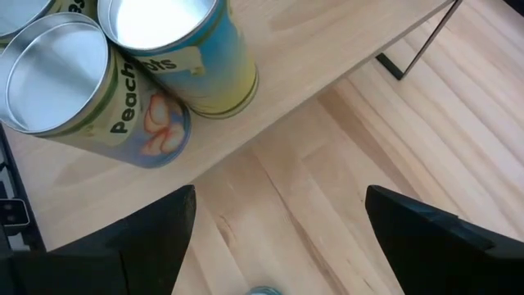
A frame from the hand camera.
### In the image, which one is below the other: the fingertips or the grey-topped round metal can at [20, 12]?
The fingertips.

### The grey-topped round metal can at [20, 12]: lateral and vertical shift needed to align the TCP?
Left by 5.7 inches; up by 3.0 inches.

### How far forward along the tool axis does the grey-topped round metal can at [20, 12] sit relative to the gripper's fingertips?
2.7 inches.

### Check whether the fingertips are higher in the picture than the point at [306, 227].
Yes.

